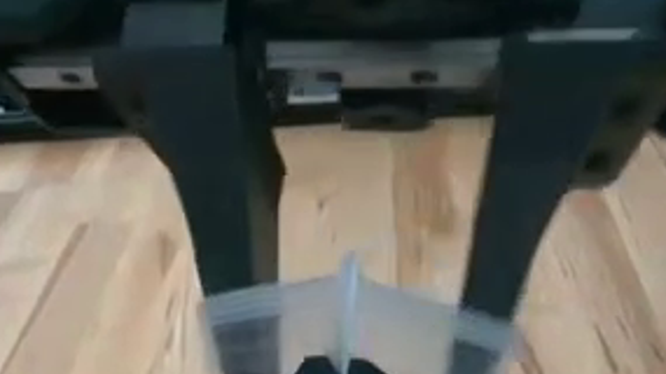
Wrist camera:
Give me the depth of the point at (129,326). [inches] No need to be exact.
17 in
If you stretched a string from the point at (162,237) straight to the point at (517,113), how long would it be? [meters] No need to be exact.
0.38 m
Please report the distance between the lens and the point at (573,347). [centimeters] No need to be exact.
39 cm
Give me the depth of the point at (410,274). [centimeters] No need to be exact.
45 cm
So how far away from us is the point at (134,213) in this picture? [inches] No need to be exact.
21 in
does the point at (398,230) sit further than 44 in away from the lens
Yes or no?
no
